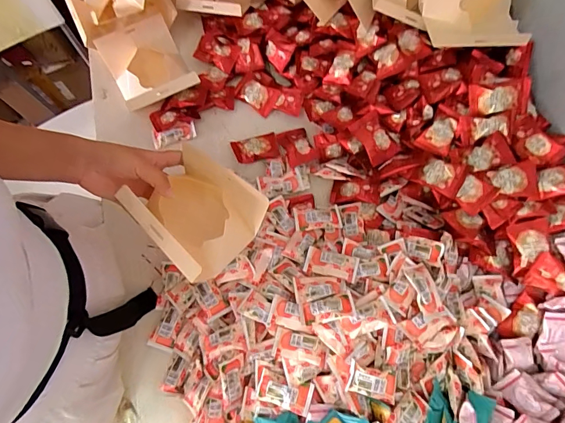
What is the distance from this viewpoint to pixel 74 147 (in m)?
0.38

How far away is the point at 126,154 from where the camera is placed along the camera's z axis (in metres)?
0.40

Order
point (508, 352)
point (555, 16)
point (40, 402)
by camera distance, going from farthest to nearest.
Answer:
point (555, 16)
point (508, 352)
point (40, 402)

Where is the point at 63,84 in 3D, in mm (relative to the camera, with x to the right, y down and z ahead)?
(-721, -417, 1211)

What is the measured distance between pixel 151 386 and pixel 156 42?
0.57m

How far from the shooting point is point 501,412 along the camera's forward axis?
18.31 inches

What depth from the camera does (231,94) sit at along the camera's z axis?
0.66 metres

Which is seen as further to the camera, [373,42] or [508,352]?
[373,42]

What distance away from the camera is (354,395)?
46.8 centimetres

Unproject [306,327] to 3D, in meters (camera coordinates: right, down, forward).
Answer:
(0.033, 0.157, 0.498)

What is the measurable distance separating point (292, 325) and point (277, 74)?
442 mm

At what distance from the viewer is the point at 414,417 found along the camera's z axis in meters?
0.45

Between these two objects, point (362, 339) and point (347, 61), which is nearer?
point (362, 339)

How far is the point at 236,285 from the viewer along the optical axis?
0.56 meters

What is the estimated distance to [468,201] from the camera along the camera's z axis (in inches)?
20.98

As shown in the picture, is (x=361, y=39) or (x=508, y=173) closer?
(x=508, y=173)

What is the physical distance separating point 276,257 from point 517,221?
352 mm

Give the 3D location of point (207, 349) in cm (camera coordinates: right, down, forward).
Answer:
(-10.4, 19.3, 51.6)

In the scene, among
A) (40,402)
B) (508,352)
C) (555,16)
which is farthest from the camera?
(555,16)

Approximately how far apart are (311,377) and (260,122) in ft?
1.38

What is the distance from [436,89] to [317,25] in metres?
0.23

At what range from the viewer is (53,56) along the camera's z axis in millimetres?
1126

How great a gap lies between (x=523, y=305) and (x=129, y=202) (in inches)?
20.96
